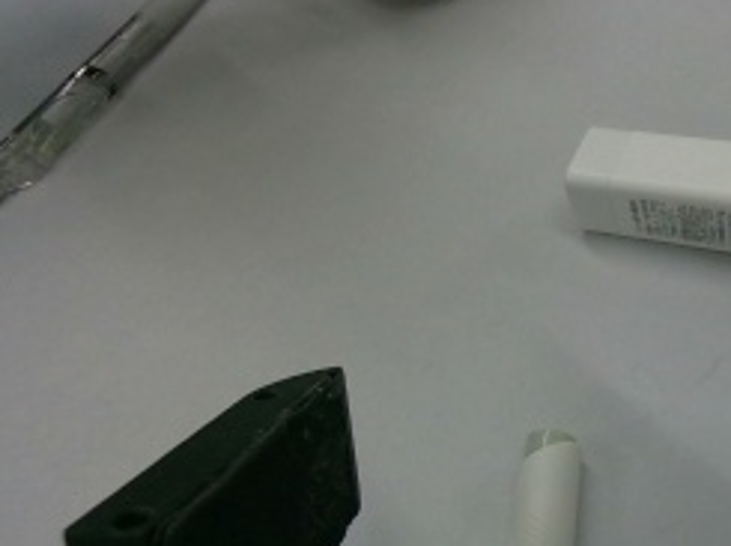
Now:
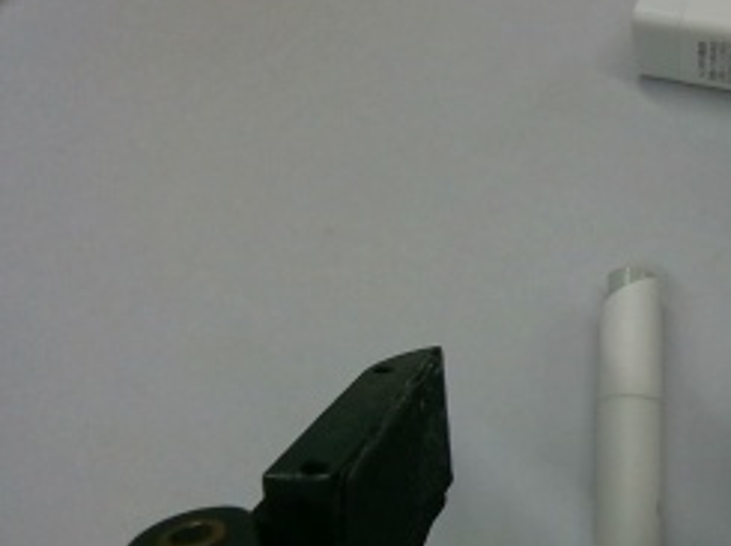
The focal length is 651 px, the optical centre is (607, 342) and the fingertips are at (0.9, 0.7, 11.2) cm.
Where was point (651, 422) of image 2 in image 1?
out of view
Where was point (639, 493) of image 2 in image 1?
out of view
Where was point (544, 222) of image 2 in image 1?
[477, 378]
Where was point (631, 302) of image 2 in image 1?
[542, 470]
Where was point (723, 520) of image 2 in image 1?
out of view
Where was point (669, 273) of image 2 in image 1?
[595, 432]
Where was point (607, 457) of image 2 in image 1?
out of view
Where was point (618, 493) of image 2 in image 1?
out of view
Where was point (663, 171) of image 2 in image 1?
[600, 325]
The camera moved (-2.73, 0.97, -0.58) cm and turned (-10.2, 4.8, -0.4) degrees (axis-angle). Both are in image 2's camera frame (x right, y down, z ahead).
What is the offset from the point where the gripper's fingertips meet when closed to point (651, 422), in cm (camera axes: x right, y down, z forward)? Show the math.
Match in image 1: out of view, so can't triangulate
Depth ≈ 12.4 cm
Right of the camera = (x − centre x) × depth / focal length = (651 − 607) × 12.4 / 651 = 0.8 cm
Down from the camera = (y − centre y) × depth / focal length = (422 − 342) × 12.4 / 651 = 1.5 cm
From the fingertips = (right, down, depth) − fingertips = (0.8, 1.5, 12.4) − (0.9, 0.7, 11.2) = (-0.1, 0.8, 1.2) cm
Between the fingers? maybe
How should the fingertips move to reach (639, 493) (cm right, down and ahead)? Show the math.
Match in image 1: out of view, so can't triangulate
Depth ≈ 11.9 cm
Right of the camera = (x − centre x) × depth / focal length = (639 − 607) × 11.9 / 651 = 0.6 cm
Down from the camera = (y − centre y) × depth / focal length = (493 − 342) × 11.9 / 651 = 2.8 cm
From the fingertips = (right, down, depth) − fingertips = (0.6, 2.8, 11.9) − (0.9, 0.7, 11.2) = (-0.3, 2.1, 0.7) cm
Between the fingers? no
